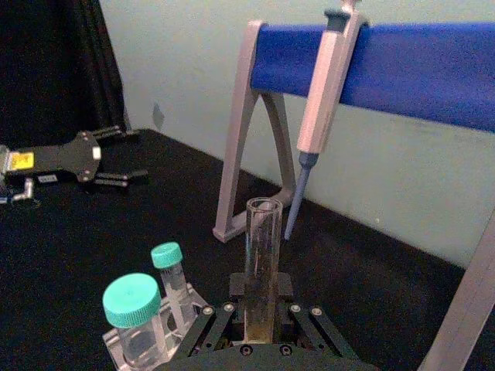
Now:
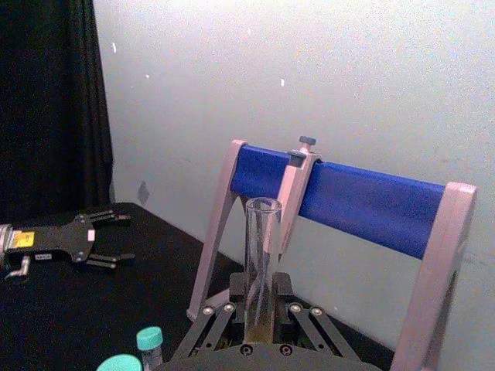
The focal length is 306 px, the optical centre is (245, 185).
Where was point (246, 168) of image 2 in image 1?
[267, 56]
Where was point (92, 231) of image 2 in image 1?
[97, 149]
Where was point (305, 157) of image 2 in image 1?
[348, 16]
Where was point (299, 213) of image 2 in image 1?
[340, 100]
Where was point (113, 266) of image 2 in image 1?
[124, 184]
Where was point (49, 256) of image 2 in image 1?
[54, 177]
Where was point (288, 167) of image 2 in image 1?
[324, 36]
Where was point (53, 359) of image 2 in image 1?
[77, 280]
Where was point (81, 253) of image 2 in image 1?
[87, 172]
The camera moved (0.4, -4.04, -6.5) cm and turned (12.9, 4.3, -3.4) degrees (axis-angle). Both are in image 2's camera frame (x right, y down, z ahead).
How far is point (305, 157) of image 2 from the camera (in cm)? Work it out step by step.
In image 1: (348, 16)
Lens distortion: small
Corrected for the turn = (348, 16) rotated by (-12.9, -4.3, 3.4) degrees = (322, 105)
Shift in y = 105 − 157 = -52 px
Pixels from centre = 105 − 185 = -80 px
Depth = (focal length × move down − pixels from centre × move ahead) ÷ shift = (306 × (-4.04) − (-80) × (-6.5)) ÷ (-52) = (-1236.24 − 520) ÷ (-52) = -1756.24 ÷ (-52) = 33.8 cm
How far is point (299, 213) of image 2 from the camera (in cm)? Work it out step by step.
In image 1: (340, 100)
Lens distortion: small
Corrected for the turn = (340, 100) rotated by (-12.9, -4.3, 3.4) degrees = (315, 177)
Shift in y = 177 − 213 = -36 px
Pixels from centre = 177 − 185 = -8 px
Depth = (focal length × move down − pixels from centre × move ahead) ÷ shift = (306 × (-4.04) − (-8) × (-6.5)) ÷ (-36) = (-1236.24 − 52) ÷ (-36) = -1288.24 ÷ (-36) = 35.8 cm
